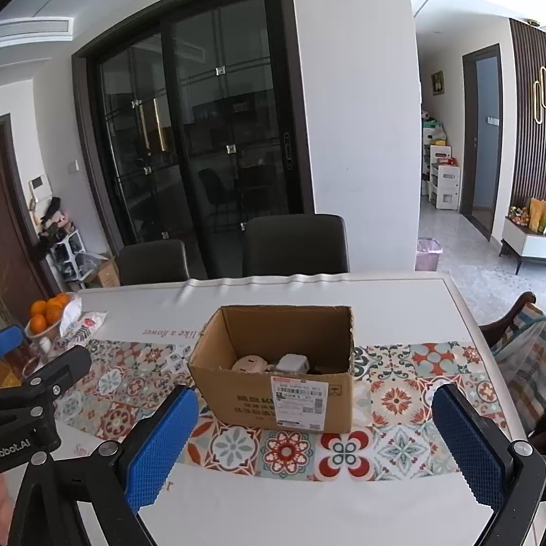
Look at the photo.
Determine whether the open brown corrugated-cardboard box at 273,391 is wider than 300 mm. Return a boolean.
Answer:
false
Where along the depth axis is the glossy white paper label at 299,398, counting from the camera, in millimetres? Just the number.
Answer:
383
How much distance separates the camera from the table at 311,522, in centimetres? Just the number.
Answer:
32.1
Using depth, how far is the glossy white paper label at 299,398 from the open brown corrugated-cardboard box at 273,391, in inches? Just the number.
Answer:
1.4
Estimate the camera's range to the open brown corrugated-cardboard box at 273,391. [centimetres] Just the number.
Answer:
38.0
